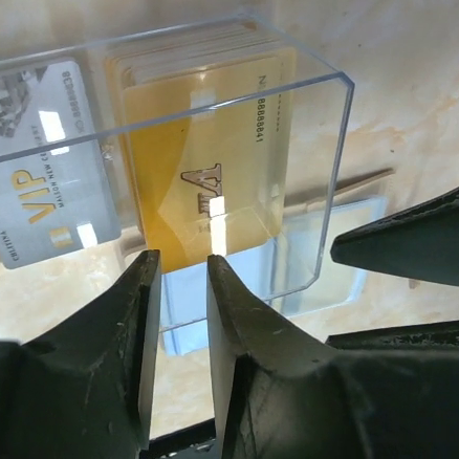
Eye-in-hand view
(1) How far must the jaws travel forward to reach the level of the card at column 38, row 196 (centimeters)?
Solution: 4.0 cm more.
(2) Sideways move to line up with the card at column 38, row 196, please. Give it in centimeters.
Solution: Best guess: 5.8 cm left.
